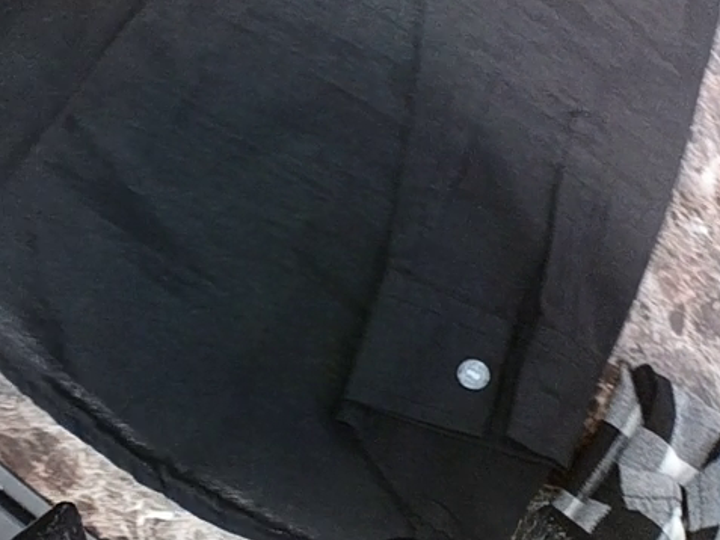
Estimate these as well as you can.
Input: how about the white button at column 473, row 371, is it farther than 47 cm from the camera
Return a boolean.
Output: False
Input: Give me the depth of pixel column 482, row 510.
Output: 20.0 cm
Input: Estimate how far from the lens pixel column 382, row 466 is.
Output: 19.3 cm
